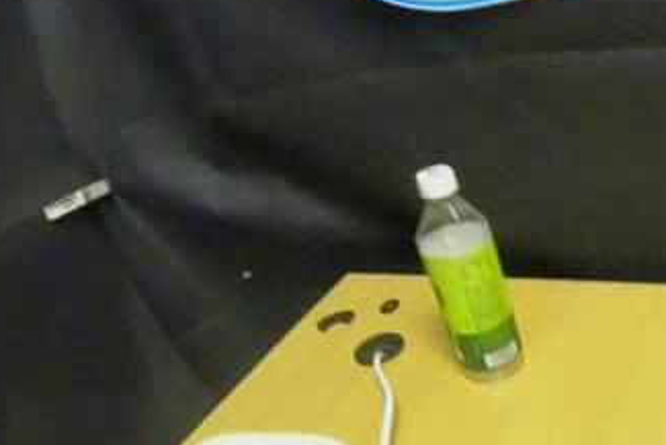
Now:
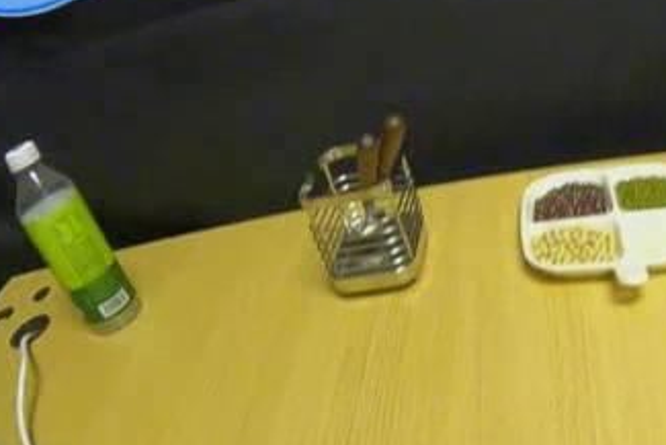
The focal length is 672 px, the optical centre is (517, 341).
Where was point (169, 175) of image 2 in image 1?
[559, 216]
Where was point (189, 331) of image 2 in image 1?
[587, 405]
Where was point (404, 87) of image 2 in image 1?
out of view
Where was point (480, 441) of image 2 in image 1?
out of view
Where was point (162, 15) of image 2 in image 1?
[592, 45]
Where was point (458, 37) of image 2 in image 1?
out of view
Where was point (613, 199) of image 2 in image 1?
out of view
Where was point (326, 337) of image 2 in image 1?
out of view
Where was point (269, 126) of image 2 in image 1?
out of view
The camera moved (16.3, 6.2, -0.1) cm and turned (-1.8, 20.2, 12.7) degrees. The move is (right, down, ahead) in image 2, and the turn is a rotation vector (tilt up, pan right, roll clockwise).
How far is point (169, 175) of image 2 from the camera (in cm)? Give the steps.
In image 1: (559, 216)
Lens distortion: too large to triangulate
Depth ≈ 67.9 cm
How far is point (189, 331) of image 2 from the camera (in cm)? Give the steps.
In image 1: (587, 405)
Lens distortion: too large to triangulate
Depth ≈ 54.5 cm
